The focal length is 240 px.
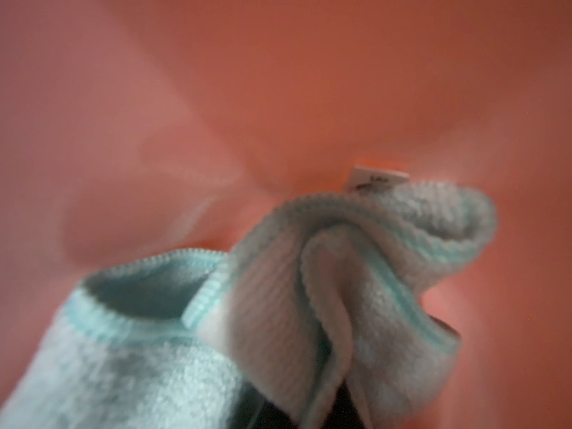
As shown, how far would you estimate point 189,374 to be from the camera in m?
0.073

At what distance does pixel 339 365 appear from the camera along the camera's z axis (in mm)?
67

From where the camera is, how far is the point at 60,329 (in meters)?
0.065

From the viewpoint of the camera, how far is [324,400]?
6.4cm

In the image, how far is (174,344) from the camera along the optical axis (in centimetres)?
7.4

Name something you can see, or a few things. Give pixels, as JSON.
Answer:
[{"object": "bunched mint cloth", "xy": [293, 297]}]

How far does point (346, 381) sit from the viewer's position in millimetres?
70
